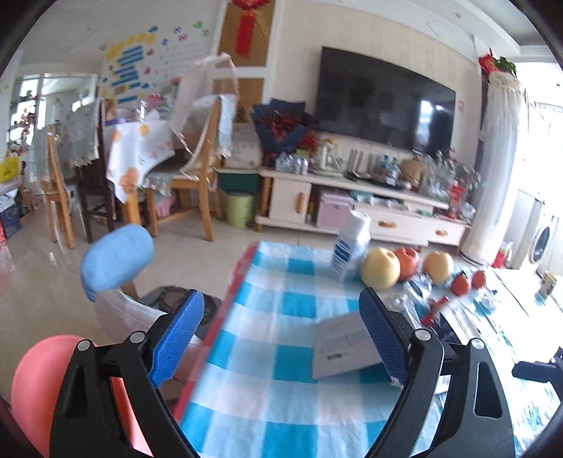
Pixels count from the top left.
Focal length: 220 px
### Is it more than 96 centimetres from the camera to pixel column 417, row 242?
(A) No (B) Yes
B

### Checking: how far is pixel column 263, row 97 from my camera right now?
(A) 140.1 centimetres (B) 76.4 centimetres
A

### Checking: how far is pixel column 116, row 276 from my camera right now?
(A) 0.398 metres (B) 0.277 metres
A

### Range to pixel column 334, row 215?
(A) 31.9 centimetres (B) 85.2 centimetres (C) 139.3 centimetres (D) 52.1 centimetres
C

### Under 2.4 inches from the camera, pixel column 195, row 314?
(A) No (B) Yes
A

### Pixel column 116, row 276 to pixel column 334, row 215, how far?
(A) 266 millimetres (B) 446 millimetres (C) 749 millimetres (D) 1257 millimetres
D

